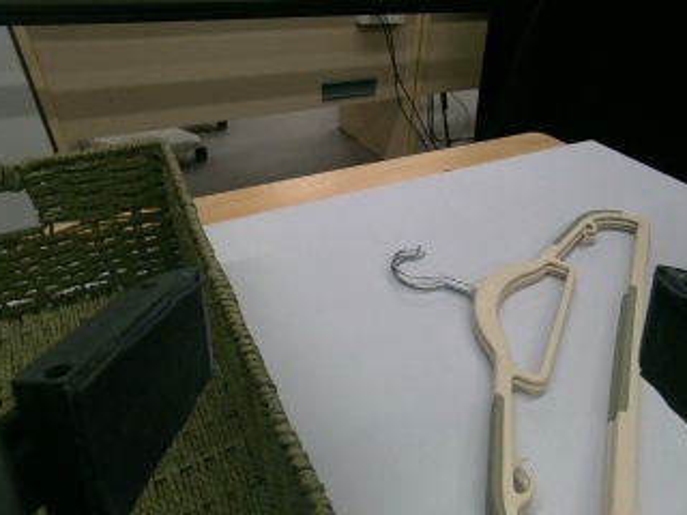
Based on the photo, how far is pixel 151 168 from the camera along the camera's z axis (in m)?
0.350

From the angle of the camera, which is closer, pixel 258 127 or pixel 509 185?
pixel 509 185

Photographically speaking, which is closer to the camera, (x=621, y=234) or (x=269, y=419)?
(x=269, y=419)

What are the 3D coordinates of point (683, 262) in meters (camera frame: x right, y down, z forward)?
(0.337, 0.005, 0.436)

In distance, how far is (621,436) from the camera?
0.909 feet

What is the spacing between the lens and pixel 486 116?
154.1 centimetres

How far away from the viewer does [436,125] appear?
2.093 m

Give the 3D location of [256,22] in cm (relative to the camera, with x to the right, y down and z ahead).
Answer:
(-25.2, -68.7, 136.7)

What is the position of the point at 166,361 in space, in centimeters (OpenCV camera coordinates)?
(-2.9, 1.7, 7.8)

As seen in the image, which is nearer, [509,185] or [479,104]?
[509,185]

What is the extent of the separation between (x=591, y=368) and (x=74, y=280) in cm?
39.4

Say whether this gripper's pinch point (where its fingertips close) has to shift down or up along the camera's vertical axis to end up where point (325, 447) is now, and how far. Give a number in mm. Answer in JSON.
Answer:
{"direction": "down", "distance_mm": 106}

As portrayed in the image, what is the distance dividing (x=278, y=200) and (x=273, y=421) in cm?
40.9

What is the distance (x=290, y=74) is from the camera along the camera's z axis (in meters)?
1.498

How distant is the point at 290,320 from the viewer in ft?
1.189

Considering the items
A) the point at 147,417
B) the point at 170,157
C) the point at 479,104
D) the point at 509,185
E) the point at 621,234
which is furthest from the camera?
the point at 479,104

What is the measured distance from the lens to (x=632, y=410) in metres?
0.293

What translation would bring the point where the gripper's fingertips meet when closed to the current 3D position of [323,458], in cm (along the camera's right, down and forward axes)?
(-3.0, 11.0, 15.9)

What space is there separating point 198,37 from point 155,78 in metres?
0.167

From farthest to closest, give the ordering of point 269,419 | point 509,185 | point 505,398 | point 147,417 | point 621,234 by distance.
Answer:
point 509,185
point 621,234
point 505,398
point 269,419
point 147,417

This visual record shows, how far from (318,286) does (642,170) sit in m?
0.505

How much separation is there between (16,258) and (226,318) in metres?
0.228

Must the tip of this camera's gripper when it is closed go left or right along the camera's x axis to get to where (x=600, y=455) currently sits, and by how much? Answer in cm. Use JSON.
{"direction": "right", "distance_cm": 13.9}

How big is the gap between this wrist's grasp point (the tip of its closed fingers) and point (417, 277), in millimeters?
299

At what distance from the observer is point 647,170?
0.612 meters

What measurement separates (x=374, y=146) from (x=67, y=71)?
1159 mm

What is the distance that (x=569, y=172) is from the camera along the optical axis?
59.9cm
